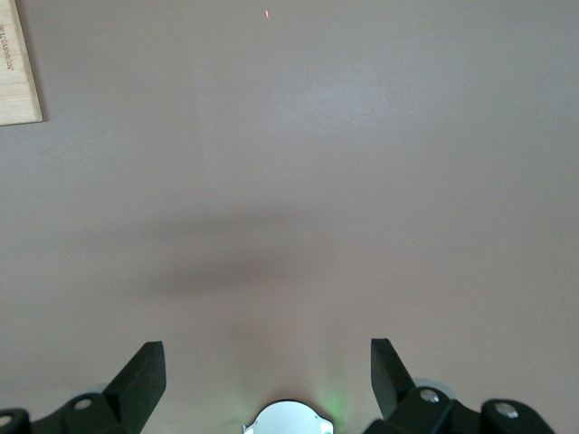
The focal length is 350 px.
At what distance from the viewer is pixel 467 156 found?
2.032 ft

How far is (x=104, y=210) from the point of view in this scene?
2.130ft

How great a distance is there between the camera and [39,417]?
2.436 feet

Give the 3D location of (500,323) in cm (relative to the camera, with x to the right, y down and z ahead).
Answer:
(41.1, 20.6, 68.2)

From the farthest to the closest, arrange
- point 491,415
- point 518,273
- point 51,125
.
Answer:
point 518,273 > point 51,125 > point 491,415

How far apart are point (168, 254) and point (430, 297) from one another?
0.51 metres

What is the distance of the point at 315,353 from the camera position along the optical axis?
703 mm

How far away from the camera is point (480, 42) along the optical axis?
580 mm

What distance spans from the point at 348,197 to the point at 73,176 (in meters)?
0.51

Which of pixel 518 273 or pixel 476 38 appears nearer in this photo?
pixel 476 38

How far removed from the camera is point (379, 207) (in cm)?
64.0

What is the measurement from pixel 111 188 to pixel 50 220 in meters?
0.14

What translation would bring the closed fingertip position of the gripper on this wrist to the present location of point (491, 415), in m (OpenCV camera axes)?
(0.065, -0.006, -0.070)

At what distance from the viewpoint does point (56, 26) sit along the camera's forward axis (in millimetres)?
587

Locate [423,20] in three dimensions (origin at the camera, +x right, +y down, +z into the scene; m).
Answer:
(0.219, -0.329, 0.575)

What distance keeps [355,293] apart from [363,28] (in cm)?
47.1

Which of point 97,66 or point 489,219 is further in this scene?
point 489,219

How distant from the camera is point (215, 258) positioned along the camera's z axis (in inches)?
26.18

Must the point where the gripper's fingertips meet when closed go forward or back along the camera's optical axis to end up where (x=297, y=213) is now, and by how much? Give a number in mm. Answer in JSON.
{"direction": "forward", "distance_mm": 482}

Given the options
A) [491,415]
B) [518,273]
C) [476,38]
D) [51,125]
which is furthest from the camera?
[518,273]

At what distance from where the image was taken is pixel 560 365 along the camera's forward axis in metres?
0.70

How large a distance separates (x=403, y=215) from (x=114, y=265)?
1.826 ft

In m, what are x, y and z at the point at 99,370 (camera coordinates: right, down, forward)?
(-0.400, 0.315, 0.719)

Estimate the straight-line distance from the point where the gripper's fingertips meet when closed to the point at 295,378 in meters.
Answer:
0.61

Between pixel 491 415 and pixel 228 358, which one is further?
pixel 228 358

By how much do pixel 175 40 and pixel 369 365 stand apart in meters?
0.71

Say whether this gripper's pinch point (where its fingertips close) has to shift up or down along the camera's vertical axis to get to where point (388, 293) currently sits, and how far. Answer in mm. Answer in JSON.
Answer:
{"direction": "down", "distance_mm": 85}
